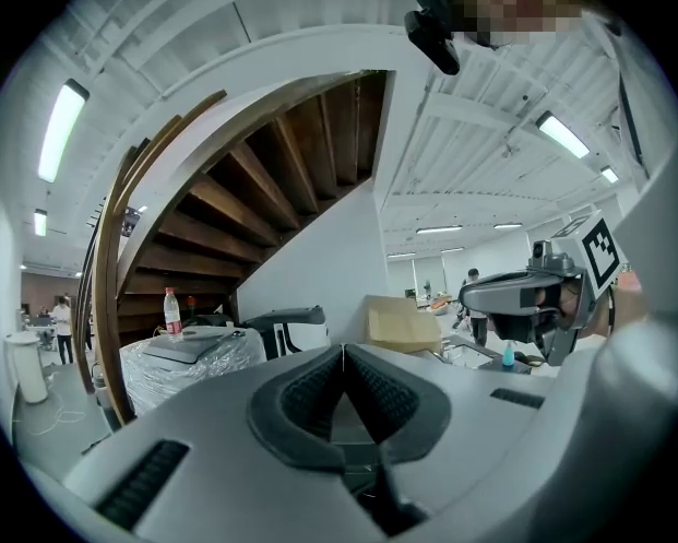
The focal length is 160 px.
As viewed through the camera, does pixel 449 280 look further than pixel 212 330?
Yes

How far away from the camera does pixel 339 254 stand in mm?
1765

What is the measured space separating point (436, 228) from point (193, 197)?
411.0 cm

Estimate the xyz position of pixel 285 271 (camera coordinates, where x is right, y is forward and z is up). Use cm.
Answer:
(-58.6, 175.2, -0.1)

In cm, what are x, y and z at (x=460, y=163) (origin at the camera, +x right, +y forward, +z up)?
(153.9, 157.1, 135.9)

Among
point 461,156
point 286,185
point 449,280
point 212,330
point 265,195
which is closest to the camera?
point 212,330

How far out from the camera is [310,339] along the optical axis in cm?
123.3

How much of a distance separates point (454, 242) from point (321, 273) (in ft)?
14.660

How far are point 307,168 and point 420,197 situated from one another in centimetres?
200.6

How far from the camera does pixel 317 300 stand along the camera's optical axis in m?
1.734

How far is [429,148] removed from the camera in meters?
1.398

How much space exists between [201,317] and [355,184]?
6.763 ft

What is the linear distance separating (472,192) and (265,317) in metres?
3.541

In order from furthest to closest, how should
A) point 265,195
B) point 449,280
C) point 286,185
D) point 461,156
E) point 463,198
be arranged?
point 449,280, point 463,198, point 461,156, point 286,185, point 265,195

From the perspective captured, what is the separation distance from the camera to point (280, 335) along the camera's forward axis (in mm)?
1183

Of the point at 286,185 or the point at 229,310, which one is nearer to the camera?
the point at 286,185

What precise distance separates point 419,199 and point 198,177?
9.093ft

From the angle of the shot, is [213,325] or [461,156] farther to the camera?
[461,156]

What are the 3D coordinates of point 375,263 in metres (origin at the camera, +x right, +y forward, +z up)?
(0.396, 1.782, 0.084)

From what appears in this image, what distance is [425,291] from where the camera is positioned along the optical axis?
4791mm

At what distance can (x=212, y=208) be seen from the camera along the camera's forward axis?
768mm

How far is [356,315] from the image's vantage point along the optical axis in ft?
5.691

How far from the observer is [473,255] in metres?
4.605
